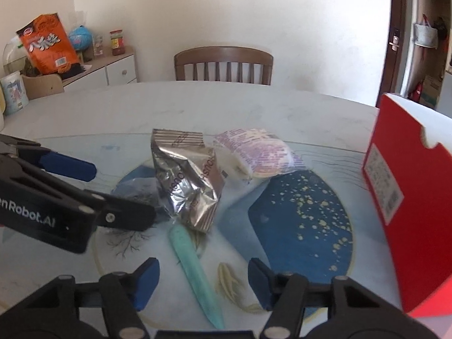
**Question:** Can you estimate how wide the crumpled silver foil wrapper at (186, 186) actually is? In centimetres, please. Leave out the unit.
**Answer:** 5.6

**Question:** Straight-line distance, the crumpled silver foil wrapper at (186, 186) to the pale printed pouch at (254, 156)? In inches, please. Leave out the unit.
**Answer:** 2.9

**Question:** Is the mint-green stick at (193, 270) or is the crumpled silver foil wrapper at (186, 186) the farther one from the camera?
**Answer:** crumpled silver foil wrapper

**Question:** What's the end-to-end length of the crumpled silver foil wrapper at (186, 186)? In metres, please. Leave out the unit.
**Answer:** 0.094

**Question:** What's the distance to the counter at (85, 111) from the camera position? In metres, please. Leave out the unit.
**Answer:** 0.455

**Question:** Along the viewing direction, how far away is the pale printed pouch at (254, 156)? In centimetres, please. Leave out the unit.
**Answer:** 23.0

